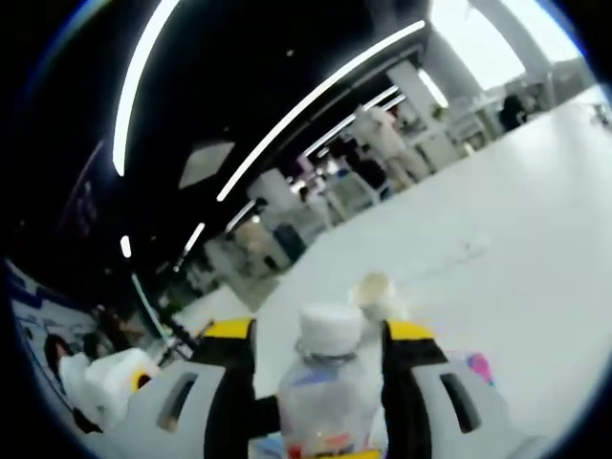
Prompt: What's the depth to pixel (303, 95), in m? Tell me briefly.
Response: Looks like 3.4 meters.

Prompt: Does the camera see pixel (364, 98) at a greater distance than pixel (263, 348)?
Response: Yes.

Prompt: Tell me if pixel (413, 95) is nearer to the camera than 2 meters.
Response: No.

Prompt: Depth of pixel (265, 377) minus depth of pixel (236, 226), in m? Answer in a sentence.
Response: Depth difference is -4.8 meters.

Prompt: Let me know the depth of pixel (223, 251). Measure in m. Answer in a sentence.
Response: Its depth is about 5.0 meters.

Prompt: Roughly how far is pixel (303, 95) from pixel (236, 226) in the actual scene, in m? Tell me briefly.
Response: 3.6 meters or so.

